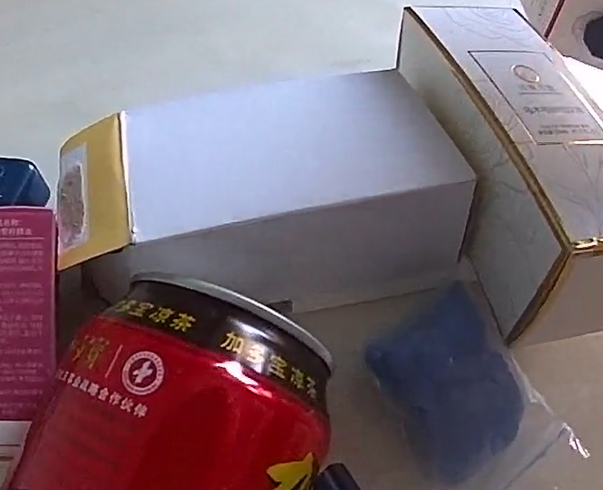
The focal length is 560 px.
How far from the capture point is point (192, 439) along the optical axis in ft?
0.307

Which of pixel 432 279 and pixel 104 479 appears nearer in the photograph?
pixel 104 479

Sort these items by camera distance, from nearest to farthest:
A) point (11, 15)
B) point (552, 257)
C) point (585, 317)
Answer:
point (552, 257)
point (585, 317)
point (11, 15)

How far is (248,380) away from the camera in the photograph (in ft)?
0.329

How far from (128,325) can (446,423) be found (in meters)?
0.093

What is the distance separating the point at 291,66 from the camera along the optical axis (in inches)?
9.27

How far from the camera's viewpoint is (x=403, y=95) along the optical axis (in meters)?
0.179

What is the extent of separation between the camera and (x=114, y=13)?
0.825 feet

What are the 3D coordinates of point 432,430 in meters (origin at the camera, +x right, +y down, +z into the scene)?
(0.039, 0.050, 0.149)

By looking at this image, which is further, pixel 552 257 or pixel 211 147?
pixel 211 147

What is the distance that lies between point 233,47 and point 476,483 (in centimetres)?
19.7

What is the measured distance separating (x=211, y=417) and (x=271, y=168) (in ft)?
0.261

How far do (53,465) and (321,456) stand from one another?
0.056 m

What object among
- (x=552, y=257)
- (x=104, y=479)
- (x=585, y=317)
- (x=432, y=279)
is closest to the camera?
(x=104, y=479)

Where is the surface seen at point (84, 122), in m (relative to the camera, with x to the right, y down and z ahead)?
(-0.086, -0.053, 0.215)

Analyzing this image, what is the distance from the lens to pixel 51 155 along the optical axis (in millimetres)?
207

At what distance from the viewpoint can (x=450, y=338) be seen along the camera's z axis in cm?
16.0

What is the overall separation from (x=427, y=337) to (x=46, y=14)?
0.237 m

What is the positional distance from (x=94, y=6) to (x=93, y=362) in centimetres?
21.8

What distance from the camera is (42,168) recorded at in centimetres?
20.3

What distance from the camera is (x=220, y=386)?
9.8cm

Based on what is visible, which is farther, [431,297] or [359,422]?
[431,297]

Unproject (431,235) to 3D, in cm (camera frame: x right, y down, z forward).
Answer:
(3.9, -0.4, 16.4)
